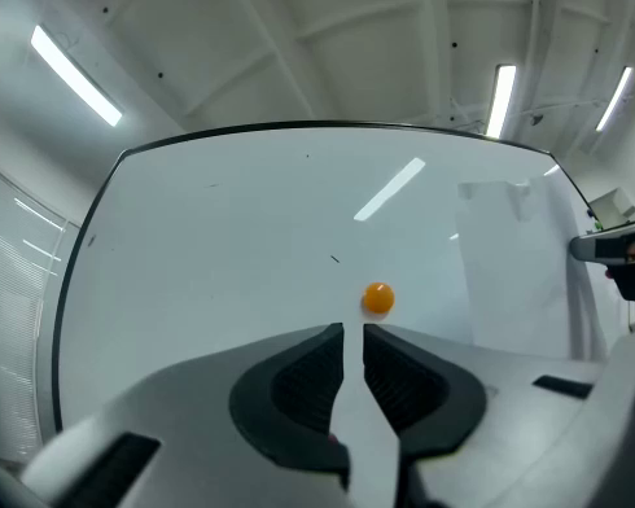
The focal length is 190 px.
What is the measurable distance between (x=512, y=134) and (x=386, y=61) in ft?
8.350

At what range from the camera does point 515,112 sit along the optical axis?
156.8 centimetres

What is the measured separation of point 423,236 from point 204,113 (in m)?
2.999

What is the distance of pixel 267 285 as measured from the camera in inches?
7.83

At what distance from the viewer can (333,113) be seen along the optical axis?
2.264 m

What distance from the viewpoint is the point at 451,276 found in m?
0.190

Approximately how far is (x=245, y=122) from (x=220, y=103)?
41.3 centimetres

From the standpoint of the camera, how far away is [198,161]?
0.929ft

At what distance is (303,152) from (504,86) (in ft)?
7.197

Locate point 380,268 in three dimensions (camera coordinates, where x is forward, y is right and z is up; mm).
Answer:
(200, 66, -17)

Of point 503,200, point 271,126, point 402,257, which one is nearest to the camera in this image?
point 402,257

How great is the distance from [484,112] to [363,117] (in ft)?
6.400

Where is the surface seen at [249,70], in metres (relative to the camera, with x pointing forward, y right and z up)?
(1.639, -0.871, 2.006)

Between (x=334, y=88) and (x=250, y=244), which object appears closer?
(x=250, y=244)

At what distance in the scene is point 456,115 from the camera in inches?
78.55

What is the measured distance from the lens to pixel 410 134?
1.004 feet

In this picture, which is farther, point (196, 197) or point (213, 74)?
point (213, 74)

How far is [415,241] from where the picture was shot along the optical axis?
0.689 feet

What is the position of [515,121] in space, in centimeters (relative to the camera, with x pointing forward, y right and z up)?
(169.3, 309.5, 207.5)

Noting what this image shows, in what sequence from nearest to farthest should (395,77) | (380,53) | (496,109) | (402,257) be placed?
(402,257) → (496,109) → (380,53) → (395,77)

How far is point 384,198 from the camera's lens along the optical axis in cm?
23.7

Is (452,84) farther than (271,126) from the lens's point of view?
Yes

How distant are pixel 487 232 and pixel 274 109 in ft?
9.128
